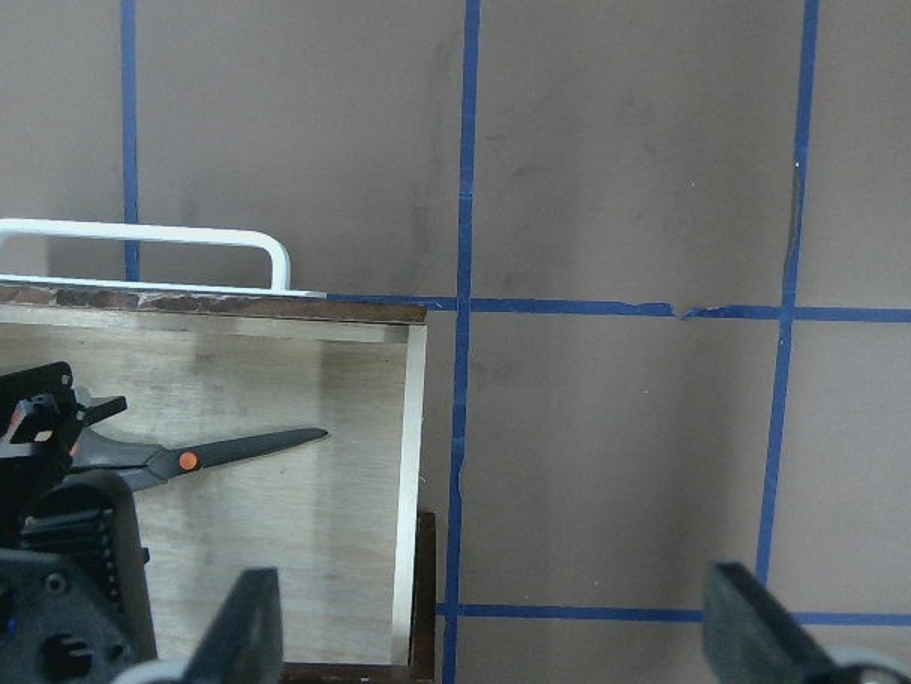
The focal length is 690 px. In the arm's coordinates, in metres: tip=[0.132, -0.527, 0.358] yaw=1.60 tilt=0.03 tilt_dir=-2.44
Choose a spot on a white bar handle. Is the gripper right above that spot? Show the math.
White bar handle: at (0, 230)
Going straight down, the gripper lands at: (461, 368)
Offset right in the image ≈ -0.244 m
Offset up in the image ≈ 0.098 m
Image right, in the arm's axes = (cos(yaw), sin(yaw)) = (cos(1.60), sin(1.60)) = (-0.029, 1.000)
Image up, in the arm's axes = (-sin(yaw), cos(yaw)) = (-1.000, -0.029)
Move = offset right · image right + offset up · image up = -0.244 · (-0.029, 1.000) + 0.098 · (-1.000, -0.029) = (-0.091, -0.247) m
Goal = tip + move = (0.132, -0.527) + (-0.091, -0.247) = (0.041, -0.774) m
Distance to move = √((-0.091)² + (-0.247)²) = 0.263 m
Lined up (within 0.02 m)? 0.263 ≥ 0.02, so no
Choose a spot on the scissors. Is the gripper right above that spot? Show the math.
Scissors: at (147, 465)
Going straight down, the gripper lands at: (461, 368)
Offset right in the image ≈ -0.178 m
Offset up in the image ≈ -0.033 m
Image right, in the arm's axes = (cos(yaw), sin(yaw)) = (cos(1.60), sin(1.60)) = (-0.029, 1.000)
Image up, in the arm's axes = (-sin(yaw), cos(yaw)) = (-1.000, -0.029)
Move = offset right · image right + offset up · image up = -0.178 · (-0.029, 1.000) + (-0.033) · (-1.000, -0.029) = (0.038, -0.177) m
Goal = tip + move = (0.132, -0.527) + (0.038, -0.177) = (0.170, -0.704) m
Distance to move = √(0.038² + (-0.177)²) = 0.181 m
Lined up (within 0.02 m)? 0.181 ≥ 0.02, so no
